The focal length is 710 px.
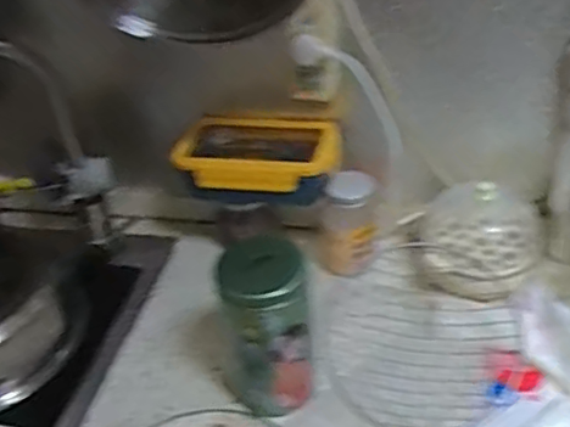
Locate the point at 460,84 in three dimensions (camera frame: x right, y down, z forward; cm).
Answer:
(22.4, -16.4, 89.5)

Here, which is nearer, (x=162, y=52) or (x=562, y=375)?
(x=562, y=375)

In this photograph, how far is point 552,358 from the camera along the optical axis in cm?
79.7

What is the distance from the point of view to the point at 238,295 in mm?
699

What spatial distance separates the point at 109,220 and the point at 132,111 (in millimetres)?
164

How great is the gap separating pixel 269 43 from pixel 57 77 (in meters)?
0.281

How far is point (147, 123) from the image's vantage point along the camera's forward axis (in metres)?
1.100

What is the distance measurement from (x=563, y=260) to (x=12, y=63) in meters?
0.717

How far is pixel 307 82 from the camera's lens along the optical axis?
882mm

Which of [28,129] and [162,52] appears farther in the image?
[28,129]

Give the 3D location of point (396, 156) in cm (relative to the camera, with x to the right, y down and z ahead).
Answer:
(15.0, -7.7, 94.9)

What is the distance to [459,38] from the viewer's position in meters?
0.859

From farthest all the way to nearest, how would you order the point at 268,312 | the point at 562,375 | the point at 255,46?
the point at 255,46 → the point at 562,375 → the point at 268,312

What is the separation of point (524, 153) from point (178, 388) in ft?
1.785

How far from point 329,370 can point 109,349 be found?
0.910 ft

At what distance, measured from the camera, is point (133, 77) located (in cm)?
96.9

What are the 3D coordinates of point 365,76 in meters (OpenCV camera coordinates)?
(0.101, -0.171, 0.883)

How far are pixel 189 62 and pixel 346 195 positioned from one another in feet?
0.929

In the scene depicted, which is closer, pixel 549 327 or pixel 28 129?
pixel 549 327

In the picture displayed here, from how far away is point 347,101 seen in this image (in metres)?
0.906

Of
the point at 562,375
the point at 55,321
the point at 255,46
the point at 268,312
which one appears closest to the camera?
the point at 268,312

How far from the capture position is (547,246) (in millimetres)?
892

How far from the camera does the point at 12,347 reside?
2.755 feet
